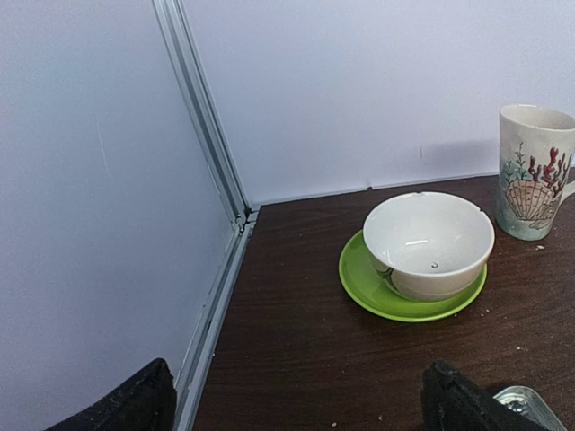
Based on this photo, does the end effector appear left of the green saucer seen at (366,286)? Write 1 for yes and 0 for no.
1
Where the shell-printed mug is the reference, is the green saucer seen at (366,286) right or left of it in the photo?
left
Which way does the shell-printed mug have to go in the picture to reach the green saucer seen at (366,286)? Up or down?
down
